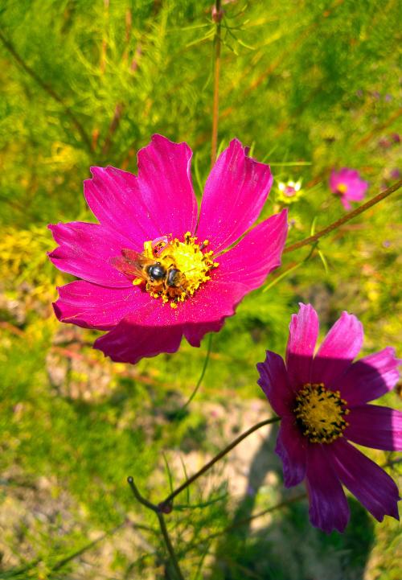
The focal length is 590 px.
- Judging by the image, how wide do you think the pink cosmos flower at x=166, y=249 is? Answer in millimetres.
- It measures about 62 mm.
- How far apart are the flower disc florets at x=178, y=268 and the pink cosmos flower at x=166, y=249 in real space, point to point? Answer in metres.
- It's about 0.008 m.
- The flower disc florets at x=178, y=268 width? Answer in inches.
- Best guess: 0.8 in.
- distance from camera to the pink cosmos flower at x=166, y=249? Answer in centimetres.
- The depth is 15.5 cm.
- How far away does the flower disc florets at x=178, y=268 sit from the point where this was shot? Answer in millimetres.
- Depth: 150 mm.
